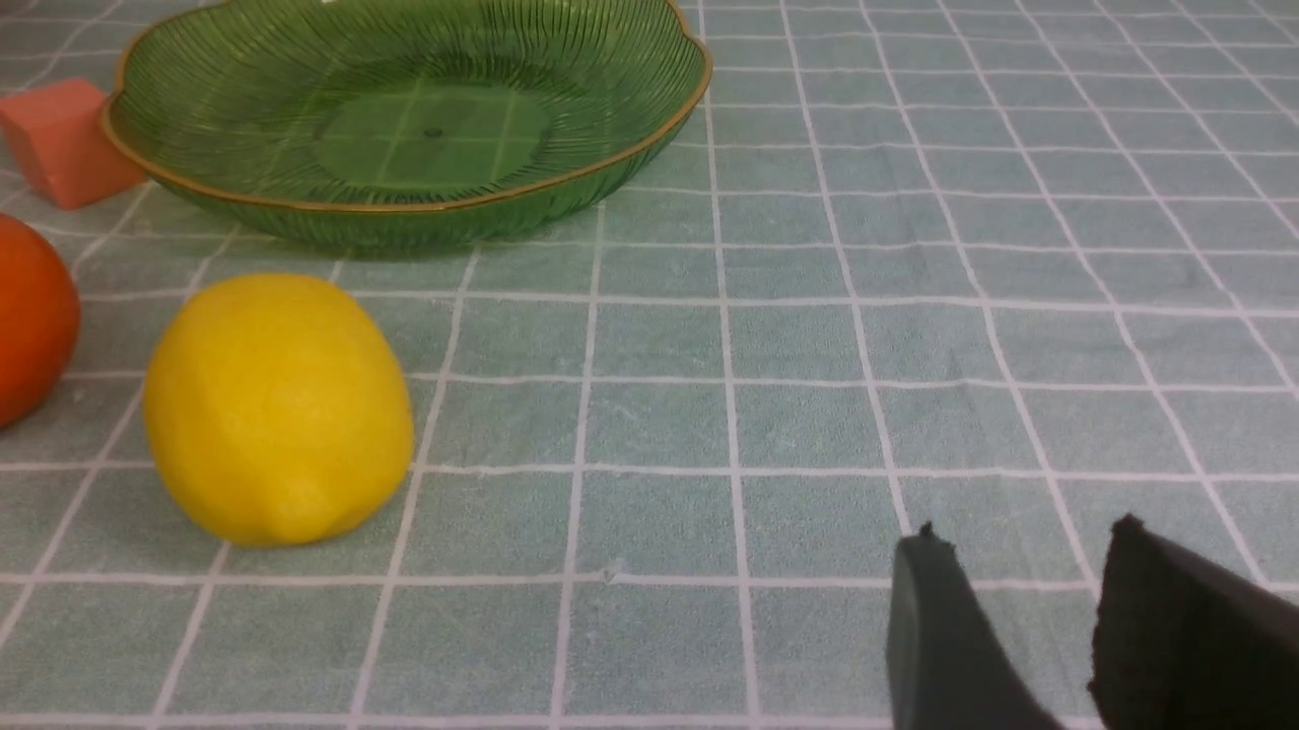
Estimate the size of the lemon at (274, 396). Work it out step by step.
Actual size ≈ 7.6 cm
Edges: (254, 275), (299, 543)
Size in the image = √((299 - 254)² + (543 - 275)²) = 272 px
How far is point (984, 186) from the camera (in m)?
0.41
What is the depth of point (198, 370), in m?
0.23
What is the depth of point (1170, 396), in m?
0.31
